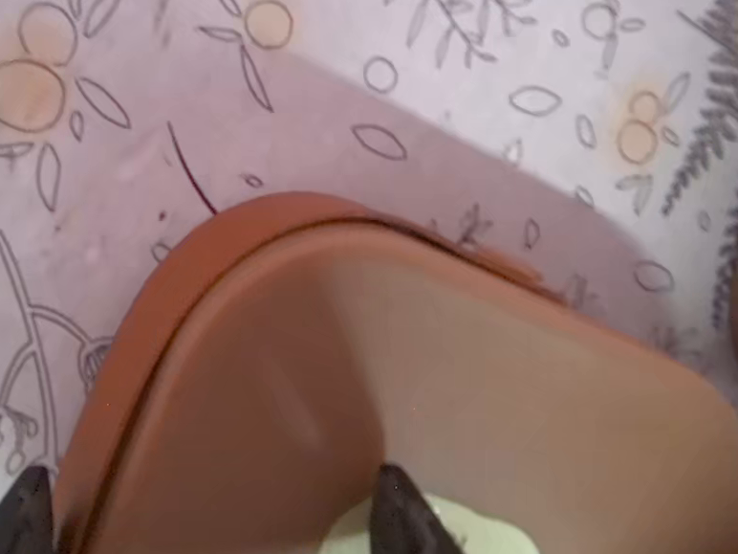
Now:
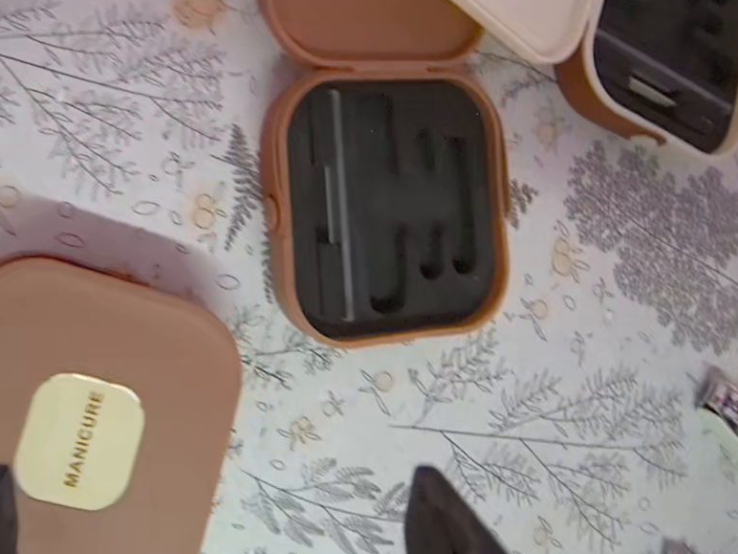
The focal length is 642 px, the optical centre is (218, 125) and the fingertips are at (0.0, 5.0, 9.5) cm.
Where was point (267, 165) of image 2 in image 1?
out of view
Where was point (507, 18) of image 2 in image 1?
out of view
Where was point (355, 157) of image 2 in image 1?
out of view
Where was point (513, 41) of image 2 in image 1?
out of view
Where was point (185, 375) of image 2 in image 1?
[641, 507]
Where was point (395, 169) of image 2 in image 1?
out of view
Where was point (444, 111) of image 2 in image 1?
out of view
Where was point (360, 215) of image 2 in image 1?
out of view
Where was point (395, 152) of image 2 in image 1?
out of view
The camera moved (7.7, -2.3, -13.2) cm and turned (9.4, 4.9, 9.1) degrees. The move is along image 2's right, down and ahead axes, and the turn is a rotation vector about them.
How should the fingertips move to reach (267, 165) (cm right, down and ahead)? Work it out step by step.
Same point in image 1: out of view, so can't triangulate
Depth ≈ 26.2 cm
Right of the camera = (x - centre x) × depth / focal length = (267 - 218) × 26.2 / 642 = 2.0 cm
Down from the camera = (y - centre y) × depth / focal length = (165 - 125) × 26.2 / 642 = 1.6 cm
From the fingertips = (right, down, depth) - fingertips = (2.0, 1.6, 26.2) - (0.0, 5.0, 9.5) = (2.0, -3.4, 16.7) cm
If I closed now, would that point be between the fingertips? no
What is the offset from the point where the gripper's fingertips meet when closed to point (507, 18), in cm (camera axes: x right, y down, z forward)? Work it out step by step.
Same point in image 1: out of view, so can't triangulate
Depth ≈ 27.4 cm
Right of the camera ≈ 12.3 cm
Down from the camera ≈ -4.3 cm
From the fingertips = (right, down, depth) - fingertips = (12.3, -4.3, 27.4) - (0.0, 5.0, 9.5) = (12.3, -9.3, 17.9) cm
If I closed now, would that point be between the fingertips? no
